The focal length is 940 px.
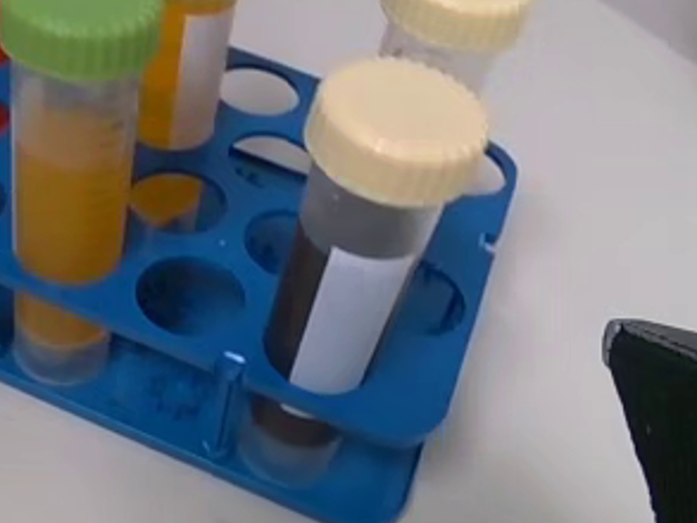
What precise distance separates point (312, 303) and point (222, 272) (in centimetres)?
4.8

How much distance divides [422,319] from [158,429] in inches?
3.00

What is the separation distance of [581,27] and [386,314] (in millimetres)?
315

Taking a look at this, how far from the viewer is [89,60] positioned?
0.598 feet

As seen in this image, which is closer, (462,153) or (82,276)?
(462,153)

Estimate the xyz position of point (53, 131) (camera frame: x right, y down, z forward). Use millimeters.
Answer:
(-63, -28, 196)

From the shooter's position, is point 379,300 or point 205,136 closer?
point 379,300

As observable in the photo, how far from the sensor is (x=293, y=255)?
20.7 cm

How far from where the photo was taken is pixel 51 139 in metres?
0.20

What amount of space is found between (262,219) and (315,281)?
7.0cm

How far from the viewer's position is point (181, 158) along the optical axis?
274 mm

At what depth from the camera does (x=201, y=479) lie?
9.65 inches

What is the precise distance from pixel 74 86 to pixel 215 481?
11.2cm

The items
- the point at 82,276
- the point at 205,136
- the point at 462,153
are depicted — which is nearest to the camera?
the point at 462,153

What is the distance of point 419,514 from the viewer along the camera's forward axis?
25.4 cm

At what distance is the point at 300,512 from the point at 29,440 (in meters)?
0.07

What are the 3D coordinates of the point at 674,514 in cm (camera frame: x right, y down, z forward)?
(3.0, 2.4, 9.3)

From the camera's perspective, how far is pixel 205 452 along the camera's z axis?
0.24m

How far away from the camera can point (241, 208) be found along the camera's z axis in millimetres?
265

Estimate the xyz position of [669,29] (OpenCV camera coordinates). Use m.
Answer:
(0.156, -0.114, 0.499)

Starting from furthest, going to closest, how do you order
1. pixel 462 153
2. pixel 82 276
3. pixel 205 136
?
pixel 205 136 > pixel 82 276 > pixel 462 153

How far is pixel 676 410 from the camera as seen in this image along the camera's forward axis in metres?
0.09

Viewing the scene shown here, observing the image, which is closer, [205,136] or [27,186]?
[27,186]
